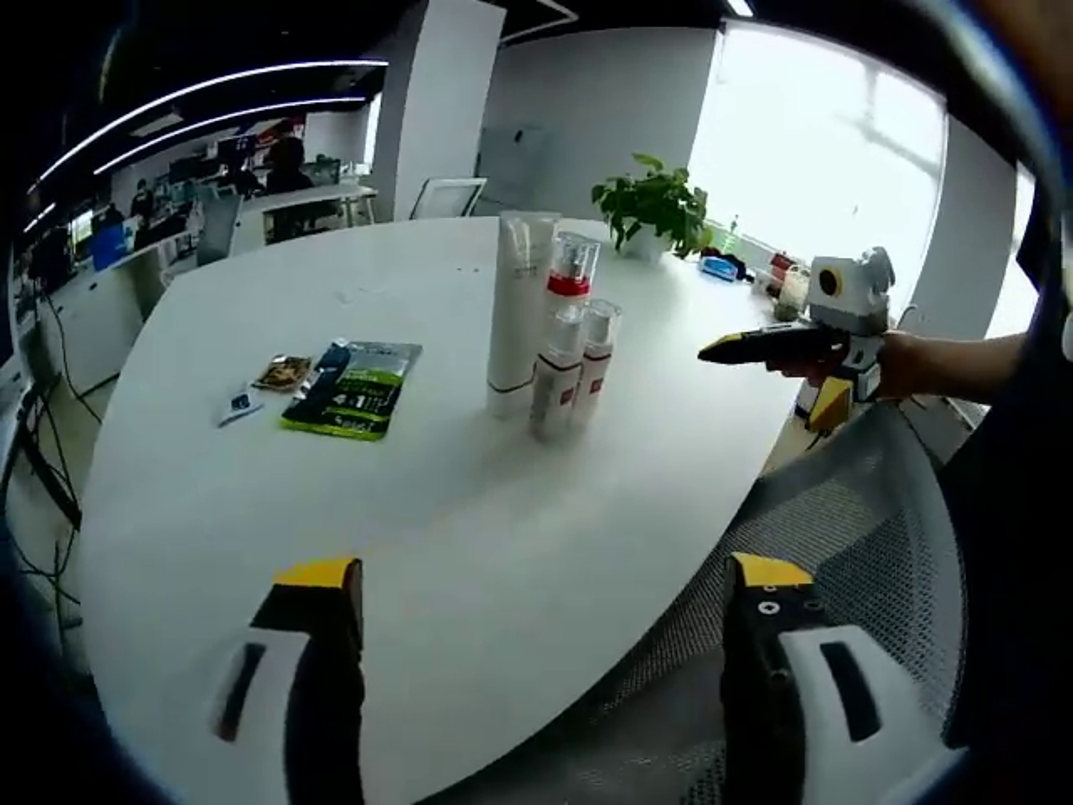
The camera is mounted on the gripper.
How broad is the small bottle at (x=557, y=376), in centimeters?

3.7 cm

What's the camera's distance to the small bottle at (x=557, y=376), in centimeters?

27.3 cm

